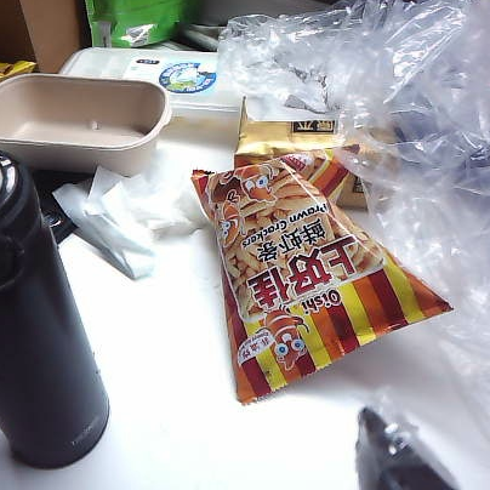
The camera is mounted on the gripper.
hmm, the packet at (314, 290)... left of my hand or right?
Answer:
Hmm, right.
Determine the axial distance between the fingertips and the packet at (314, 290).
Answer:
Approximately 21.7 cm.
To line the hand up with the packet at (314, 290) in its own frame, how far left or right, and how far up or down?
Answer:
The gripper should go 8.3 cm to the right and 16.1 cm down.
